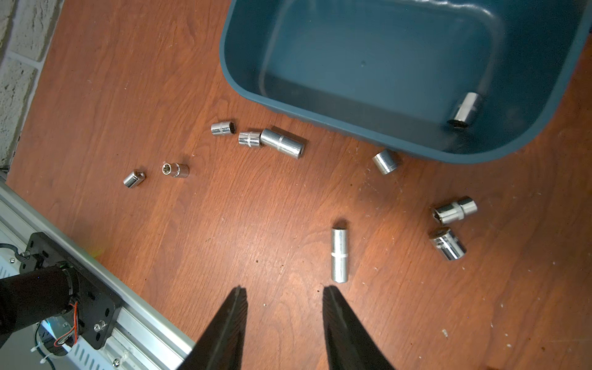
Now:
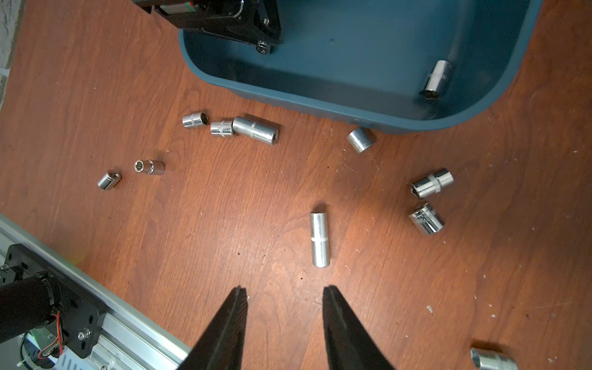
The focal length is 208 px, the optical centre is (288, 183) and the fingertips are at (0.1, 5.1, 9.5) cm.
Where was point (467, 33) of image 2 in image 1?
[498, 68]
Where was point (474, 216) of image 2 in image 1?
[495, 245]
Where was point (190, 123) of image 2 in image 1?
[218, 131]
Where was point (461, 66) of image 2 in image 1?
[491, 100]
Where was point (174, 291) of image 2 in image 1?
[190, 292]
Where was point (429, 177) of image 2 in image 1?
[453, 204]
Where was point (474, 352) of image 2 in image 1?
out of view
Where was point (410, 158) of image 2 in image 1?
[434, 183]
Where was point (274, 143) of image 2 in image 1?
[299, 157]
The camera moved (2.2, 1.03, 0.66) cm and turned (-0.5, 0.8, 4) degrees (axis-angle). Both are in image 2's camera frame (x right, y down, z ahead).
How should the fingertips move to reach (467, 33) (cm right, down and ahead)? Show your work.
Same point in image 1: (498, 68)
Lens distortion: small, but non-square pixels can throw off triangulation
Estimated depth: about 17.3 cm
Right of the camera: about 15.0 cm
Down from the camera: about -11.6 cm
Offset = (right, down, depth) - fingertips = (15.0, -11.6, 17.3) - (0.1, 5.1, 9.5) = (14.9, -16.7, 7.8) cm
Would the fingertips close on that exact spot? no
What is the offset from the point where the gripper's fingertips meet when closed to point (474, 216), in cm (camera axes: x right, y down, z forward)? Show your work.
Same point in image 1: (495, 245)
Lens distortion: small
With the camera's turn undone = (495, 245) rotated by (0.5, -0.8, -4) degrees = (493, 228)
Parallax in x = 493 - 474 = 19 px
Pixels from centre = 493 - 288 = 205 px
Depth = (focal length * move right - pixels from centre * move ahead) / parallax = (208 * 2.2 - 205 * 0.66) / 19 = (457.6 - 135.3) / 19 = 322.3 / 19 = 17.0 cm
Right of the camera: about 15.2 cm
Down from the camera: about 2.5 cm
Offset = (right, down, depth) - fingertips = (15.2, 2.5, 17.0) - (0.1, 5.1, 9.5) = (15.1, -2.6, 7.5) cm
Would the fingertips close on that exact spot? no
